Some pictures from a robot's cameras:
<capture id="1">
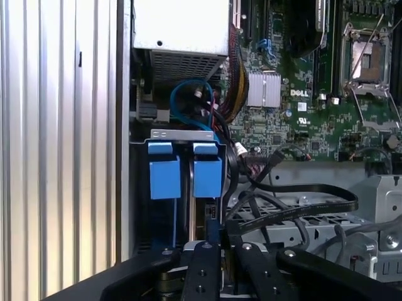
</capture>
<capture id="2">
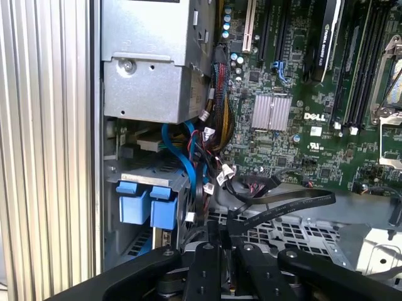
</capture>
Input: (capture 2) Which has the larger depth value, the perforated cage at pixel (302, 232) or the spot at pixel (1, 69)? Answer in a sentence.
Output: Between the perforated cage at pixel (302, 232) and the spot at pixel (1, 69), the more distant from the lens is the spot at pixel (1, 69).
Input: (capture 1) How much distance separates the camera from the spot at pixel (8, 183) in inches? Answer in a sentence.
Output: The spot at pixel (8, 183) lies at roughly 11.5 inches from the camera.
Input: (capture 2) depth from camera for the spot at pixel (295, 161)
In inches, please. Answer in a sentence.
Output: Looking through the camera, the spot at pixel (295, 161) is about 12.9 inches away.
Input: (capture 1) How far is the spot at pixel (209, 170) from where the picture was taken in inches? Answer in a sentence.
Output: Measured from the camera, the spot at pixel (209, 170) is 6.9 inches away.
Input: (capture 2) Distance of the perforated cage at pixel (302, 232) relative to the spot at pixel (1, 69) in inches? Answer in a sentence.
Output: A straight line from the spot at pixel (1, 69) to the perforated cage at pixel (302, 232) would be 20.0 inches long.
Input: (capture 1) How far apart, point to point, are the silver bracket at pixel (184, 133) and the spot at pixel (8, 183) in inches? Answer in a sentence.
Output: In the real scene, the silver bracket at pixel (184, 133) and the spot at pixel (8, 183) are separated by 10.0 inches, point to point.
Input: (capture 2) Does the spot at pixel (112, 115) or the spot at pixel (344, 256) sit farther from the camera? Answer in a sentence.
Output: From the camera's viewpoint, the farther of the spot at pixel (112, 115) and the spot at pixel (344, 256) is the spot at pixel (344, 256).
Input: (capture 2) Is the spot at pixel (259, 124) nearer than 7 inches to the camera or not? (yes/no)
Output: No.
